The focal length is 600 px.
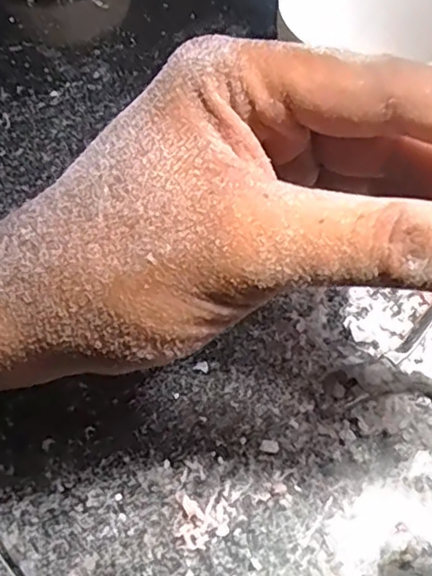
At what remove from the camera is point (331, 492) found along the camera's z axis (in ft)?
0.699

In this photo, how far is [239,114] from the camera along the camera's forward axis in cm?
13.8

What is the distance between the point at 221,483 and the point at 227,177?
0.123 meters

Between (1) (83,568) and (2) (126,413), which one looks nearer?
(1) (83,568)

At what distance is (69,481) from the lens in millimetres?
217

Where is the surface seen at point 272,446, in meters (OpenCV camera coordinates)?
(0.020, 0.056, 0.221)

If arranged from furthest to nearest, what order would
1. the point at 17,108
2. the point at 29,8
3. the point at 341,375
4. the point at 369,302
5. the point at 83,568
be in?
1. the point at 29,8
2. the point at 17,108
3. the point at 369,302
4. the point at 341,375
5. the point at 83,568

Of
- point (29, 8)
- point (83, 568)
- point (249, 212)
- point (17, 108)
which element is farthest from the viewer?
point (29, 8)

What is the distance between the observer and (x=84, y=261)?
137 mm

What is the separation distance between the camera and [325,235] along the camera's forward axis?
0.419 ft

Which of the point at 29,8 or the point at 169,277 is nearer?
the point at 169,277

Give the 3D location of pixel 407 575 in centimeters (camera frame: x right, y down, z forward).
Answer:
(6.1, 9.1, 19.9)

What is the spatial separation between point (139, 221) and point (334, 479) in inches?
5.09

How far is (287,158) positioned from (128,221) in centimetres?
4.9

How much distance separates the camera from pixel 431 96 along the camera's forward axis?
0.407 ft

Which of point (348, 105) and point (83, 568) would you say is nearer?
point (348, 105)

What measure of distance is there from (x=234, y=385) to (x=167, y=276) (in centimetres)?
11.1

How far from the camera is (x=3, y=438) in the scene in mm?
229

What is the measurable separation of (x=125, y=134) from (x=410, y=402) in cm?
15.0

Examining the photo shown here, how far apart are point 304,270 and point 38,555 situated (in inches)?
5.60

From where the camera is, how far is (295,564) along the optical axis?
202mm

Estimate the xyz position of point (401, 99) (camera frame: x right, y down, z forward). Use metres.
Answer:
(0.040, -0.041, 0.126)

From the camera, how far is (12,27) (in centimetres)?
36.0
